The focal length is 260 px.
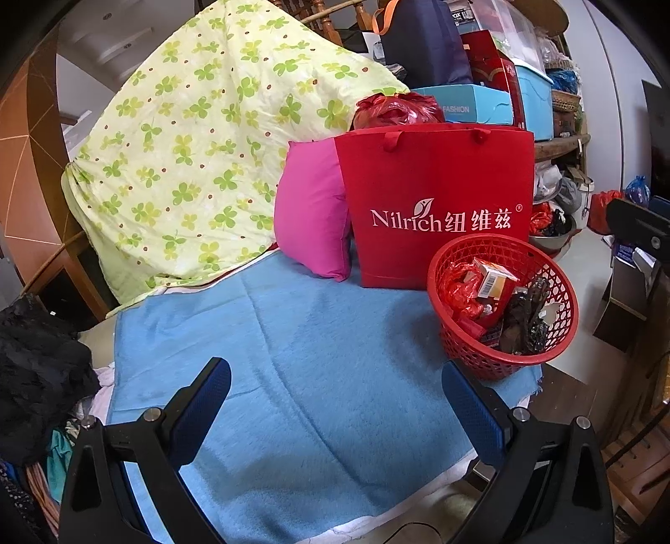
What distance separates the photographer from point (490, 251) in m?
0.40

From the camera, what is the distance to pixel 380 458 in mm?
302

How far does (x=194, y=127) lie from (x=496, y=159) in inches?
45.24

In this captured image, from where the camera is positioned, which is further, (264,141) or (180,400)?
(264,141)

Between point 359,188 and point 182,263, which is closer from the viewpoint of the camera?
point 359,188

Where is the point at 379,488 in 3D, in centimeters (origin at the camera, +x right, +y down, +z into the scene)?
(6.3, 27.9, 27.1)

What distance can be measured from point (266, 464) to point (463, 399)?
354 millimetres

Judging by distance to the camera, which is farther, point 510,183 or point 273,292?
point 273,292

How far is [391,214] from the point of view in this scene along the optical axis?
438 mm

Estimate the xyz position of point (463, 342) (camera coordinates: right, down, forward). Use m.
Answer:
(0.152, 0.065, 0.271)

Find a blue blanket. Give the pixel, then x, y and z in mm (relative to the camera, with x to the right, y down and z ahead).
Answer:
[318, 359], at (-30, 135, 464)

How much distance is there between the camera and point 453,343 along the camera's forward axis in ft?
1.11

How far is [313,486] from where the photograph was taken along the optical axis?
0.28 metres

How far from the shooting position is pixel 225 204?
101.7 centimetres

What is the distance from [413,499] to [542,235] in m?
1.37

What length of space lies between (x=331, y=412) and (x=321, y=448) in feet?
0.21

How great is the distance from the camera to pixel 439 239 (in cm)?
42.8

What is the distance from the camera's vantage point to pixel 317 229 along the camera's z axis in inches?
24.63
